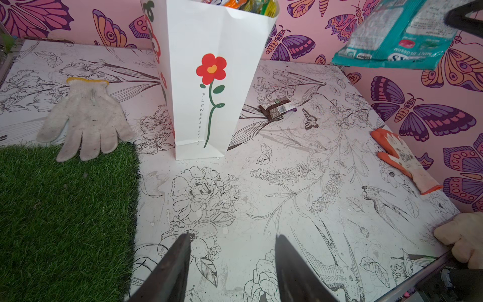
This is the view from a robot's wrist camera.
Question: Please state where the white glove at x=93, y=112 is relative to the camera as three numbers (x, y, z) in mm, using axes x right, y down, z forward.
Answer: (-294, -69, 361)

